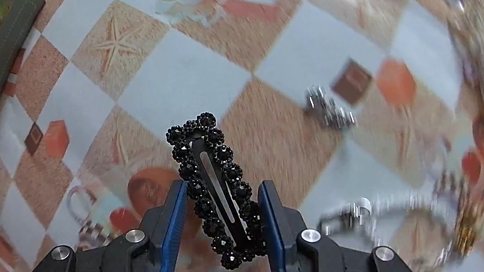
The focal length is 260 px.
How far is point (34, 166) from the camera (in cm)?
17.3
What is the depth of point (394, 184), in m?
0.126
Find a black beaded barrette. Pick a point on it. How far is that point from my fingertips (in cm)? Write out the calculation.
Where the fingertips would meet: pixel (223, 195), depth ≈ 12.9 cm
Black beaded barrette: pixel (229, 214), depth ≈ 11.8 cm
Forward = object depth - fingertip depth = 11.8 - 12.9 = -1.1 cm
Right of the fingertips ≈ 0.3 cm
Down from the fingertips ≈ 0.7 cm
Straight-line distance = √(forward² + right² + down²) = √((-1.1)² + 0.3² + 0.7²) = 1.3 cm
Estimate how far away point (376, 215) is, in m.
0.125
